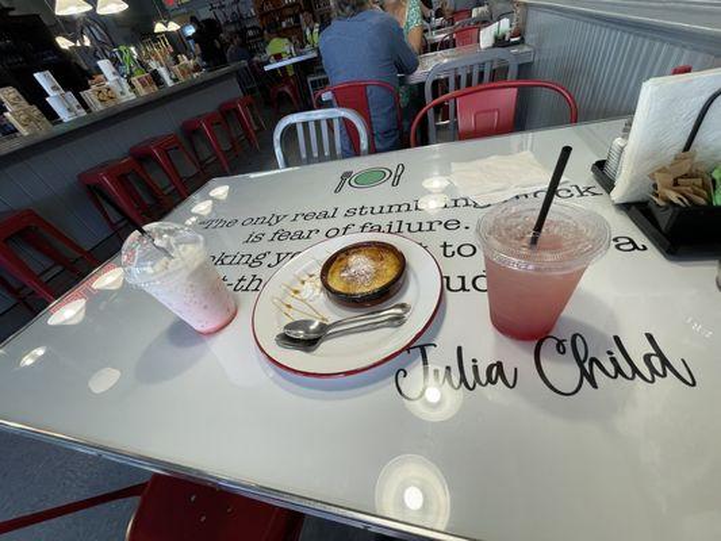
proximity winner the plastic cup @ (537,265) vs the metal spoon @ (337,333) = the plastic cup
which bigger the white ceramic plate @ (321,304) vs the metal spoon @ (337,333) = the white ceramic plate
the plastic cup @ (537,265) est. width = 0.102m
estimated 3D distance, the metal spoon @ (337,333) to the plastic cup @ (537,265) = 0.207m
